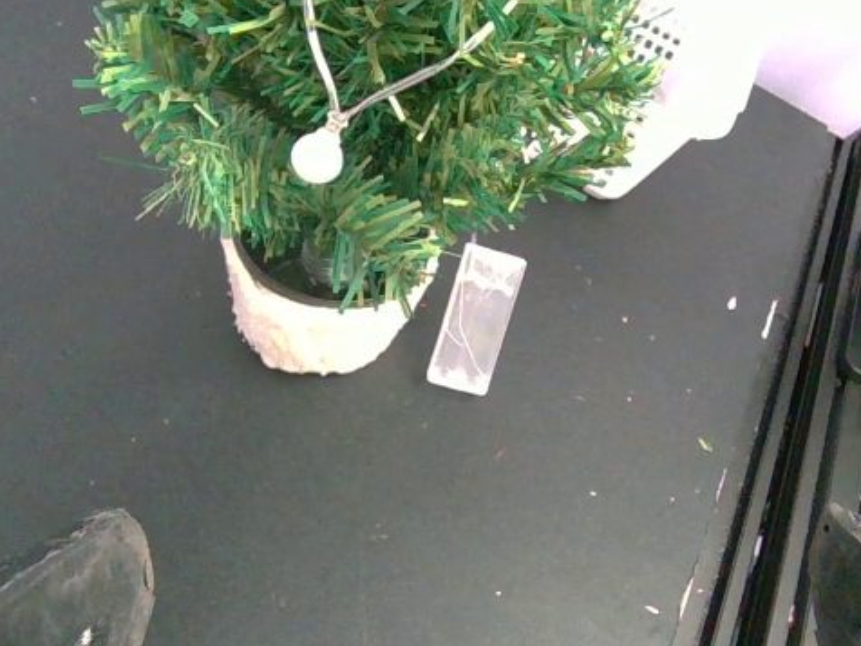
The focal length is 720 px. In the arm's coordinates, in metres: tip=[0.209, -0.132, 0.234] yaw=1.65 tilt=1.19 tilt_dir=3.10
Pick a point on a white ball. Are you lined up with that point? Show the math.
White ball: pixel (319, 161)
Spot straight below the gripper: below the picture
Offset right in the picture ≈ -0.037 m
Offset up in the picture ≈ 0.134 m
Picture right, in the arm's axes = (cos(yaw), sin(yaw)) = (cos(1.65), sin(1.65)) = (-0.079, 0.997)
Picture up, in the arm's axes = (-sin(yaw), cos(yaw)) = (-0.997, -0.079)
Move = offset right · picture right + offset up · picture up = -0.037 · (-0.079, 0.997) + 0.134 · (-0.997, -0.079) = (-0.131, -0.047) m
Target = tip + move = (0.209, -0.132) + (-0.131, -0.047) = (0.078, -0.179) m
Length of the move = √((-0.131)² + (-0.047)²) = 0.139 m
Lined up (within 0.02 m)? 0.139 ≥ 0.02, so no
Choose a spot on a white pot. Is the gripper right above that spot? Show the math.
White pot: pixel (299, 333)
Spot straight below the gripper: below the picture
Offset right in the picture ≈ -0.039 m
Offset up in the picture ≈ 0.170 m
Picture right, in the arm's axes = (cos(yaw), sin(yaw)) = (cos(1.65), sin(1.65)) = (-0.079, 0.997)
Picture up, in the arm's axes = (-sin(yaw), cos(yaw)) = (-0.997, -0.079)
Move = offset right · picture right + offset up · picture up = -0.039 · (-0.079, 0.997) + 0.170 · (-0.997, -0.079) = (-0.166, -0.052) m
Target = tip + move = (0.209, -0.132) + (-0.166, -0.052) = (0.043, -0.184) m
Length of the move = √((-0.166)² + (-0.052)²) = 0.174 m
Lined up (within 0.02 m)? 0.174 ≥ 0.02, so no
